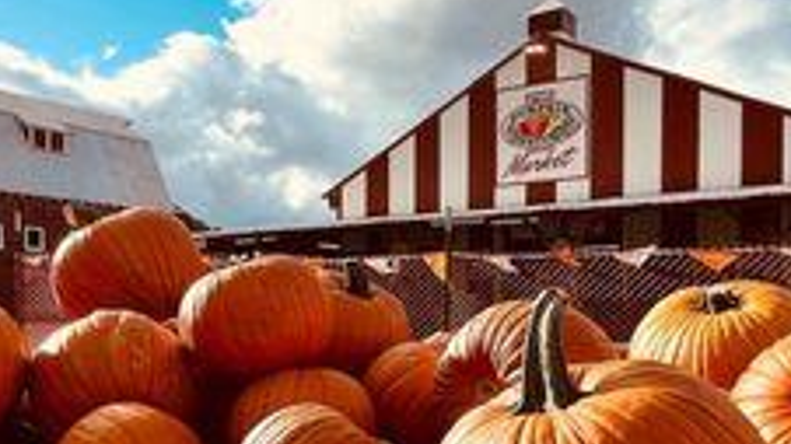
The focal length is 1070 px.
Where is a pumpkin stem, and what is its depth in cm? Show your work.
Position in the image: (547, 361)
Edge pixels: (547, 291), (547, 410)
Apparent size = 410 - 291 = 119 px
Actual size: about 9.4 cm
Distance = focal length * actual size / apparent size = 1070 * 9.4 / 119 = 84.5 cm
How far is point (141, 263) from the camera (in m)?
1.211
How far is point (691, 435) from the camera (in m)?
0.819
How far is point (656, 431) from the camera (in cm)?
81.7
